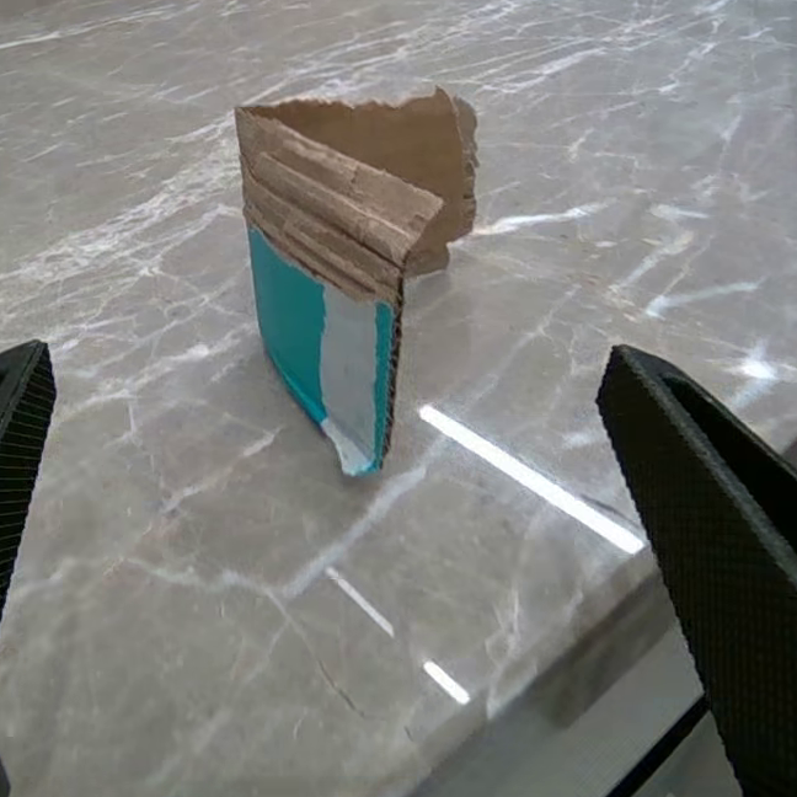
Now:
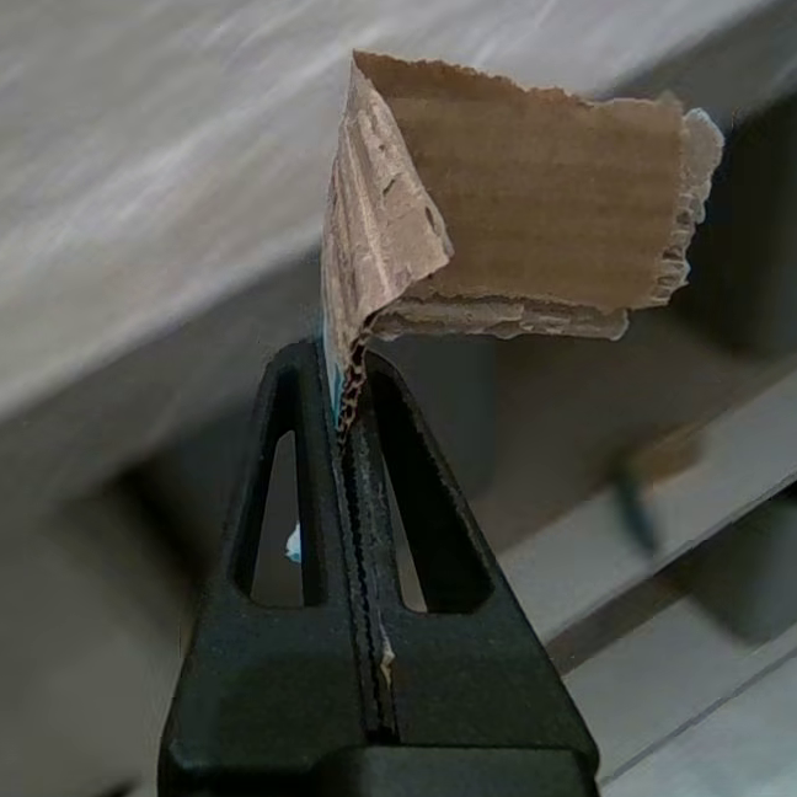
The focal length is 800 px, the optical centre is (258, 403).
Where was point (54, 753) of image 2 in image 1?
out of view
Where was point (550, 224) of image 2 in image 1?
moved
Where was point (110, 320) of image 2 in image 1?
out of view
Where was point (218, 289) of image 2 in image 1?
out of view
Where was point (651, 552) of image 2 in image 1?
out of view
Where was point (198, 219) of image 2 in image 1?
out of view
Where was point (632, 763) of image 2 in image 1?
out of view
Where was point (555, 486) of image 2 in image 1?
out of view
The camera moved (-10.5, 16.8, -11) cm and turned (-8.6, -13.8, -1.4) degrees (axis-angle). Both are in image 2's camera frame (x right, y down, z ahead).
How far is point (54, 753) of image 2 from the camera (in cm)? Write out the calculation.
Same point in image 1: out of view, so can't triangulate
Depth ~ 33.9 cm
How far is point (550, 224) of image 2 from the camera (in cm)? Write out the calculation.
Same point in image 1: it moved, so can't triangulate
Depth ~ 11.7 cm
